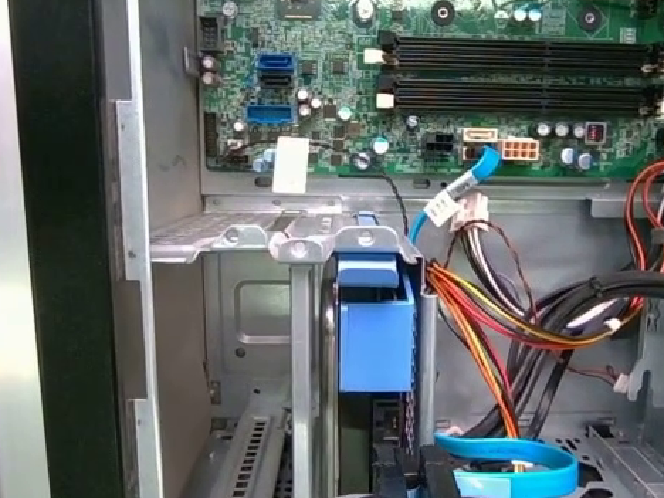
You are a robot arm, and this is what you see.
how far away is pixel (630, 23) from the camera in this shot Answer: 0.274 metres.
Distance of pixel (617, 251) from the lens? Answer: 0.304 metres.
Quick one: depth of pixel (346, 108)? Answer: 0.280 metres.
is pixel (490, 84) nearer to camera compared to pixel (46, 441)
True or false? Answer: False.
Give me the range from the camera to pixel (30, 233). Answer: 0.138 metres.
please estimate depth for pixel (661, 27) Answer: 0.274 metres.
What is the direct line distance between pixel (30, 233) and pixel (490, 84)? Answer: 0.218 metres.
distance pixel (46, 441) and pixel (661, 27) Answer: 0.317 metres.
